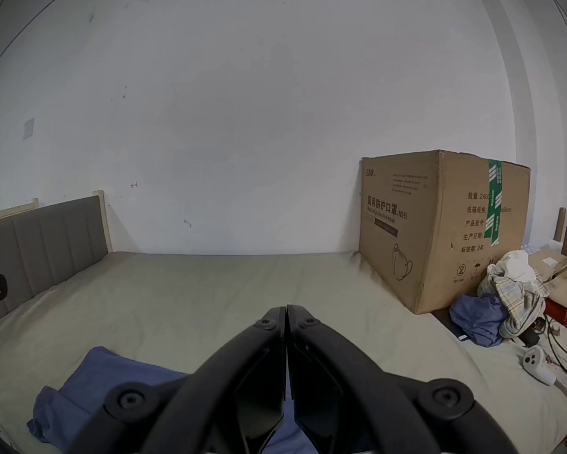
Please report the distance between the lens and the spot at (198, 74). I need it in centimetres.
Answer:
94.5 centimetres.
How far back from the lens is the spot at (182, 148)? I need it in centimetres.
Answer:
104.6 centimetres.
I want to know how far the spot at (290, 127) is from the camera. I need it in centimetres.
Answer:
103.2 centimetres.
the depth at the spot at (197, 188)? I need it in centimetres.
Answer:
110.0 centimetres.
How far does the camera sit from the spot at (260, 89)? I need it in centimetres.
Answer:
97.9 centimetres.
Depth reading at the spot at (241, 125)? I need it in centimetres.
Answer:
102.6 centimetres.
